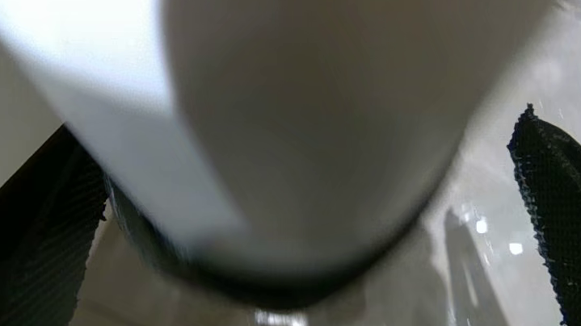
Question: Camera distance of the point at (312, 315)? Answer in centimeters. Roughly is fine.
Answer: It's about 25 centimeters away.

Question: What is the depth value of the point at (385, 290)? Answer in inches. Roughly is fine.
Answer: About 10 inches.

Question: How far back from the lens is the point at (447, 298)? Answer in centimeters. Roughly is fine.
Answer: It's 25 centimeters away.

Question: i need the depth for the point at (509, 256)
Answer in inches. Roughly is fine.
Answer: Somewhere near 10 inches.

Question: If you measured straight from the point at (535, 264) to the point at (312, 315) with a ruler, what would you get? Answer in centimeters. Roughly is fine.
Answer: The distance is about 11 centimeters.

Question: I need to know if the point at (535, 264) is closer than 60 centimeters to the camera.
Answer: Yes

